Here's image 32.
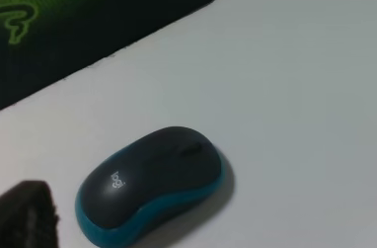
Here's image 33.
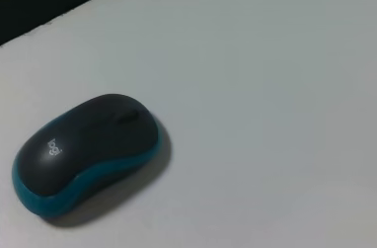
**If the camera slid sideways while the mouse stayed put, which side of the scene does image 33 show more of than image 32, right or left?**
right

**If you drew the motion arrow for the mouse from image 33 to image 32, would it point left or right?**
right

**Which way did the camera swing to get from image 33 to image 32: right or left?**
left

